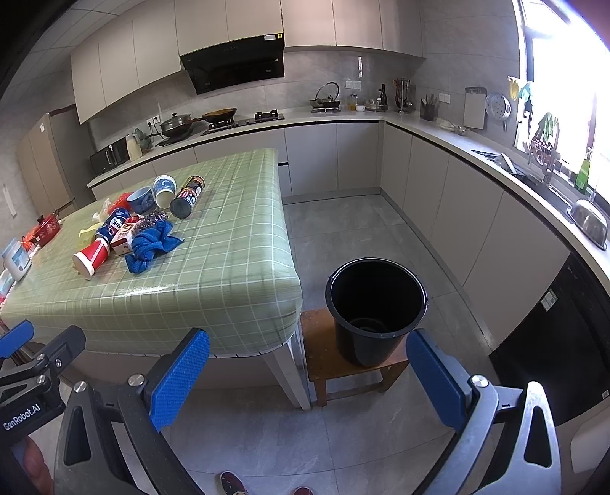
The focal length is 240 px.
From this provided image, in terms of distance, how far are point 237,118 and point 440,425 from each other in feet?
9.493

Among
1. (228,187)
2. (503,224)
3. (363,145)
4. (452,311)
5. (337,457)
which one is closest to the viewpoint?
(228,187)

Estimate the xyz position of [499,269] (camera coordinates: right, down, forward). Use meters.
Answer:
(0.962, 0.038, 0.876)

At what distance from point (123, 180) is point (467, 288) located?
2.953 m

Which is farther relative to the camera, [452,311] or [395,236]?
[395,236]

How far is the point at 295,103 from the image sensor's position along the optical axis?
1.992 metres

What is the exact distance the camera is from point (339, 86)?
1.897m

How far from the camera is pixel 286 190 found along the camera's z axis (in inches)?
83.18

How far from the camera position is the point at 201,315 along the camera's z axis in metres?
0.315

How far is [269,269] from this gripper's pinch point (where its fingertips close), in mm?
204

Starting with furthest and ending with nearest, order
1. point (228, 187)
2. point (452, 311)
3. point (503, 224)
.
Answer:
point (452, 311) > point (503, 224) > point (228, 187)

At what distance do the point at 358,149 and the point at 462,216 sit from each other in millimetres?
1165

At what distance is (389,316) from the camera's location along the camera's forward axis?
0.662 metres

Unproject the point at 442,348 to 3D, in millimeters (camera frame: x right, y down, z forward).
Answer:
(726, 463, 1039)

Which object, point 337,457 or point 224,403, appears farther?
point 224,403

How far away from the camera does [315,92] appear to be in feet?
6.304

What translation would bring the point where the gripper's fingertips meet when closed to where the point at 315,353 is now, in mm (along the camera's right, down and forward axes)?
(27, 247, 559)

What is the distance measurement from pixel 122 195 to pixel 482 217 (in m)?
1.527

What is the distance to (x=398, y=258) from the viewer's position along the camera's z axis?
156.9cm

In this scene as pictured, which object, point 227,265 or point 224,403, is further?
point 224,403

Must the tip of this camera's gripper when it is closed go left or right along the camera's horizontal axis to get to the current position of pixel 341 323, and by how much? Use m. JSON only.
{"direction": "right", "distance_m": 0.073}

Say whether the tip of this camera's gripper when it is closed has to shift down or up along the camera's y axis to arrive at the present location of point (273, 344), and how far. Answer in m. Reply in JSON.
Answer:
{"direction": "down", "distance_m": 0.114}

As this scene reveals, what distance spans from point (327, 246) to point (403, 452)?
1.416 m

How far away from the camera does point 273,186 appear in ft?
1.798

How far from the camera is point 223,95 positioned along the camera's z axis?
1.809 m

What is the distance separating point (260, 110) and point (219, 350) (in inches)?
93.48

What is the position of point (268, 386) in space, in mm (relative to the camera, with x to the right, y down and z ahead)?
(-185, 599, 1002)
